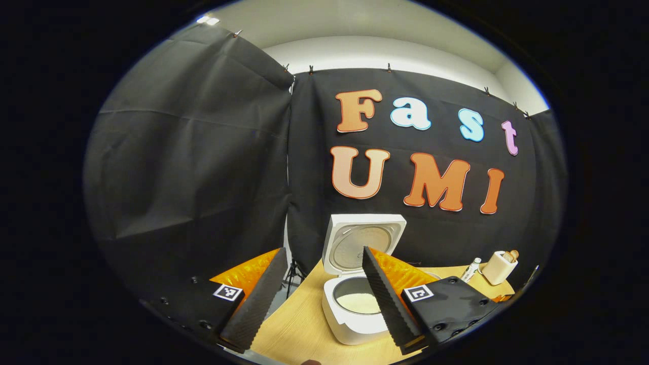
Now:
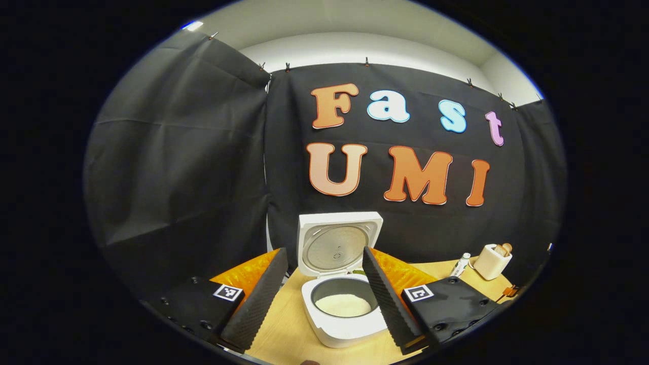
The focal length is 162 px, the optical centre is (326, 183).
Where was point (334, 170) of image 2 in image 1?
[357, 174]
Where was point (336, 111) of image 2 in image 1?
[360, 116]
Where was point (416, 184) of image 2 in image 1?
[435, 191]
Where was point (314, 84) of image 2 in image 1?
[338, 88]
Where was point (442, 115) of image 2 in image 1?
[461, 124]
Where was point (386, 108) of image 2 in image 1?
[409, 115]
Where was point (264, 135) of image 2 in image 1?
[289, 136]
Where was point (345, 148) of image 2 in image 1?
[368, 152]
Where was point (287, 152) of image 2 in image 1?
[311, 154]
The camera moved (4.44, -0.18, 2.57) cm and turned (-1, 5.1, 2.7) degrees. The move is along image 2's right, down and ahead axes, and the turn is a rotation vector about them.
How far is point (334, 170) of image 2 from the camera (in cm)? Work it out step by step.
Same point in image 1: (357, 174)
Lens distortion: small
With the camera's turn undone = (357, 174) rotated by (1, -5.1, -2.7) degrees = (342, 170)
Parallax in x = 342 - 334 = 8 px, too small to triangulate
Depth by eye ≈ 84.6 cm
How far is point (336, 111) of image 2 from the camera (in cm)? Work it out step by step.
Same point in image 1: (360, 116)
Lens distortion: too large to triangulate
Depth by eye ≈ 80.4 cm
